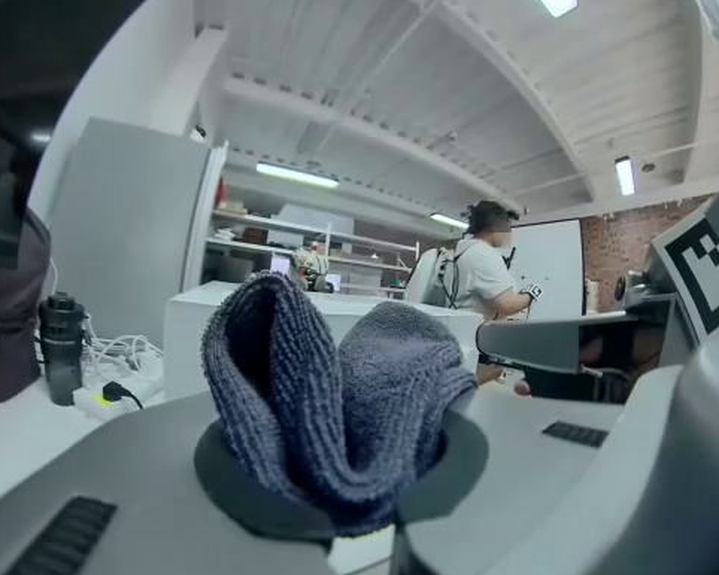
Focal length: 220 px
Let me know the depth of the surface at x=196, y=192. -> Approx. 0.61 m
Which is the more faraway one, the surface at x=239, y=221 or the surface at x=269, y=128? -> The surface at x=239, y=221
please estimate depth for the surface at x=352, y=179 -> Approx. 3.85 m
From the camera's point of view, is the surface at x=185, y=78 more than 2 m away? -> No
Would the surface at x=440, y=204 be farther from the viewpoint than the surface at x=155, y=292? -> Yes
How much is the distance from the surface at x=352, y=179 to the surface at x=185, y=78? -> Approx. 3.24 m
How long would a straight line from the surface at x=440, y=204 to the surface at x=239, y=221 be? -> Approx. 4.11 m
